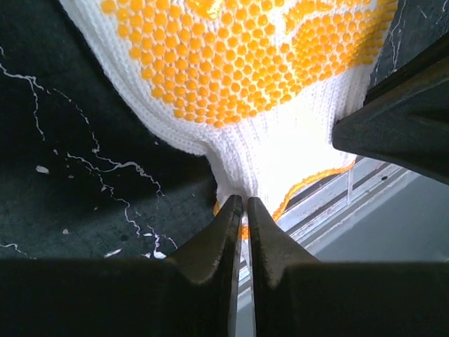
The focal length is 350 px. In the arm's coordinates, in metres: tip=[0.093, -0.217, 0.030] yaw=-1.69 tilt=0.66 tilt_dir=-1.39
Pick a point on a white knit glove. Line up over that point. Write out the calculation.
White knit glove: pixel (239, 47)
Spot straight below the gripper: (217, 176)
Gap right in the picture ≈ 0.000 m
Gap up in the picture ≈ 0.067 m
Picture right, in the arm's axes = (cos(yaw), sin(yaw)) = (cos(-1.69), sin(-1.69)) = (-0.119, -0.993)
Picture up, in the arm's axes = (-sin(yaw), cos(yaw)) = (0.993, -0.119)
Move = gap right × picture right + gap up × picture up = 0.000 × (-0.119, -0.993) + 0.067 × (0.993, -0.119) = (0.067, -0.008) m
New position = tip + move = (0.093, -0.217) + (0.067, -0.008) = (0.160, -0.225) m
Length of the move = √(0.067² + (-0.008)²) = 0.067 m
Lined up before moving (within 0.02 m)? 0.067 ≥ 0.02, so no
